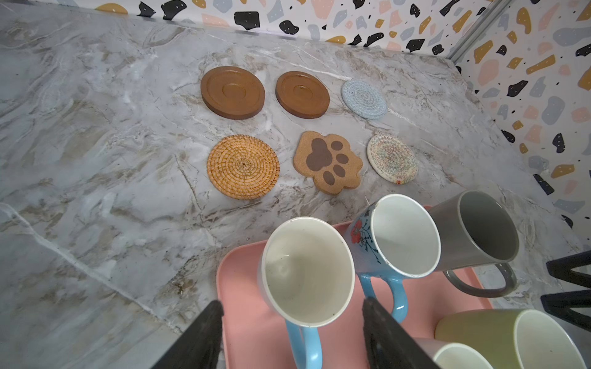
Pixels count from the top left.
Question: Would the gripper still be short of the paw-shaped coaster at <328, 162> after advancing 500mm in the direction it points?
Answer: no

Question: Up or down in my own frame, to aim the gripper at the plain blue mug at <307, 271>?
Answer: down

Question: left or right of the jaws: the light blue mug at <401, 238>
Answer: right

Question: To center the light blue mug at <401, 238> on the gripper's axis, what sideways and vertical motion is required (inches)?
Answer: right: 5.2in; down: 2.9in

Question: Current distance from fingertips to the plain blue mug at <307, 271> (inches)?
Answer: about 6.5in

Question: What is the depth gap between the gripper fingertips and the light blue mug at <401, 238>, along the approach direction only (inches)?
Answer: about 5.5in

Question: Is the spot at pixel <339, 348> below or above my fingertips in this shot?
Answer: below

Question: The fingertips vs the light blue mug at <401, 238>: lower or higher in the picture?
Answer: lower

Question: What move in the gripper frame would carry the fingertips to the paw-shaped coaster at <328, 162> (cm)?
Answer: right: 6.2cm; down: 3.0cm; forward: 27.3cm

